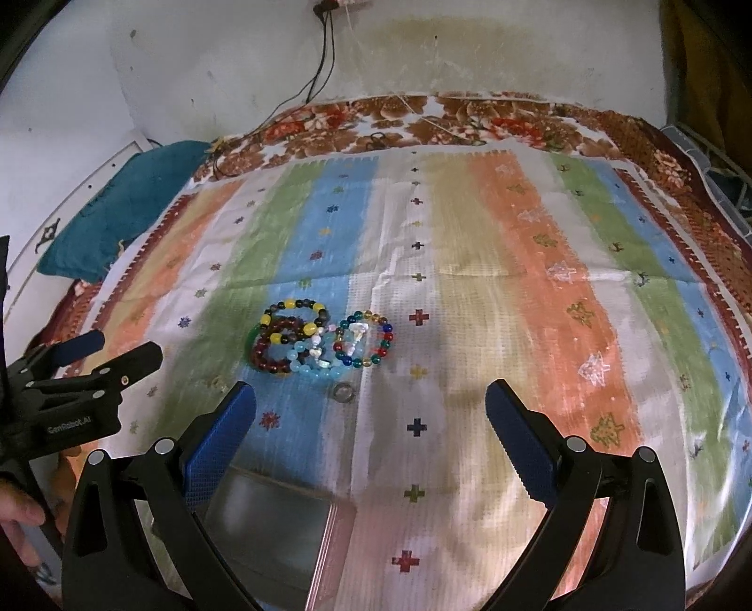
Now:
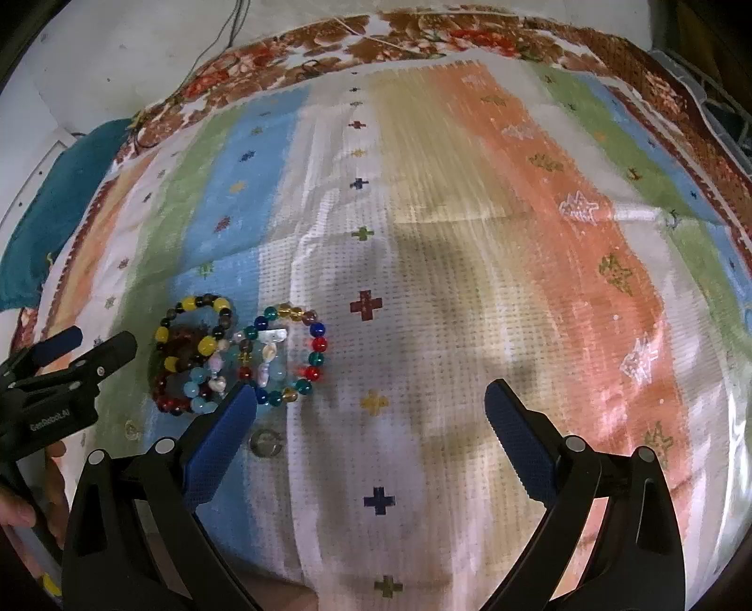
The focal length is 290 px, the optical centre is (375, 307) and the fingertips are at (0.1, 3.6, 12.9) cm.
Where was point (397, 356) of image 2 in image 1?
[435, 346]
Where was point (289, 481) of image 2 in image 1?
[357, 414]
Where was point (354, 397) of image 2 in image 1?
[407, 368]
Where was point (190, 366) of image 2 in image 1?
[294, 340]
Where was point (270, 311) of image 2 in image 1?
[358, 313]
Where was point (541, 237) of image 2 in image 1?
[528, 288]
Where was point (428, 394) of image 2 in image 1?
[451, 369]
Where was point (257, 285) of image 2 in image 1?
[346, 298]
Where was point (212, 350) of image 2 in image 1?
[313, 332]
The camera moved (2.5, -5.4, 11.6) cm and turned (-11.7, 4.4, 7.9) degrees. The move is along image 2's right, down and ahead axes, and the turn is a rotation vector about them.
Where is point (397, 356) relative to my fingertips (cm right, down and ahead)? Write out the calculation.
Match in image 1: (435, 346)
Lens distortion: small
With the camera's turn undone = (435, 346) rotated by (11.7, -4.4, -7.9) degrees = (413, 280)
Shift in y = 280 - 356 = -76 px
Pixels from centre = 280 - 307 = -27 px
Depth = (focal length * move down - pixels from centre * move ahead) / shift = (290 * (-5.4) - (-27) * 11.6) / (-76) = (-1566 - (-313.2)) / (-76) = -1252.8 / (-76) = 16.5 cm
Right of the camera = (x - centre x) * depth / focal length = (397 - 375) * 16.5 / 290 = 1.3 cm
Down from the camera = (y - centre y) * depth / focal length = (356 - 307) * 16.5 / 290 = 2.8 cm
From the fingertips = (right, down, depth) - fingertips = (1.3, 2.8, 16.5) - (0.1, 3.6, 12.9) = (1.2, -0.8, 3.6) cm
Would closing now pinch that exact spot? no
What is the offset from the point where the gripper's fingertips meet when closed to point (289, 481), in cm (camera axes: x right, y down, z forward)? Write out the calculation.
Match in image 1: (357, 414)
Lens distortion: too large to triangulate
Depth by eye ≈ 14.3 cm
Right of the camera ≈ -5.1 cm
Down from the camera ≈ 10.2 cm
From the fingertips = (right, down, depth) - fingertips = (-5.1, 10.2, 14.3) - (0.1, 3.6, 12.9) = (-5.2, 6.6, 1.4) cm
Would closing now pinch that exact spot? no
